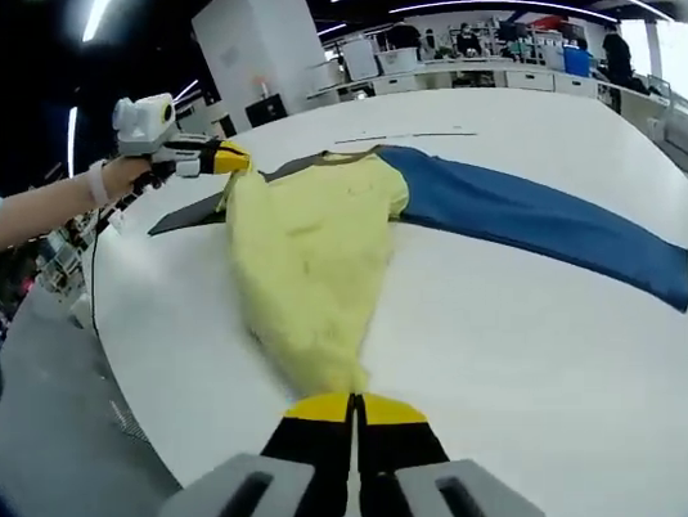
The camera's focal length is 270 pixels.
I need to know: is the surface at (518, 72) nearer the camera than the surface at (452, 76) is? True or false? true
If you stretched a string from the surface at (223, 163) straight to the surface at (530, 230), how long would it be? Looks like 1.1 ft.
which of the surface at (530, 230) and the surface at (297, 73) does the camera see from farther away My answer is the surface at (297, 73).
how far between the surface at (297, 73) and the surface at (452, 76) roughly 9.4 ft
